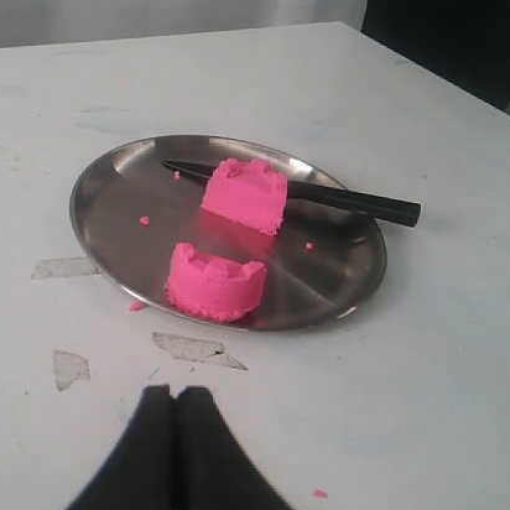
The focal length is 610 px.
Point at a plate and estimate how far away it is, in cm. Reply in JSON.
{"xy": [324, 259], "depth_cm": 49.4}
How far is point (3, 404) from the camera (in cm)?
35.2
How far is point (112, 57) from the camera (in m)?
0.754
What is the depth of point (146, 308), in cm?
43.0
